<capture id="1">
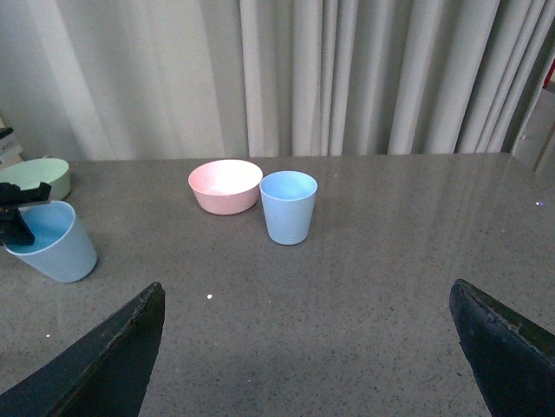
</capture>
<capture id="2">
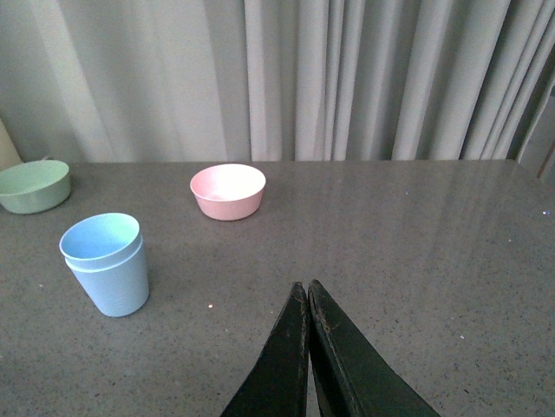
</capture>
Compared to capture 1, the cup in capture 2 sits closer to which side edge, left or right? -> Left.
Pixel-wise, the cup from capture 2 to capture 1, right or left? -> Right.
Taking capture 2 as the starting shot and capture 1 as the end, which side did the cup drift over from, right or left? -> Left.
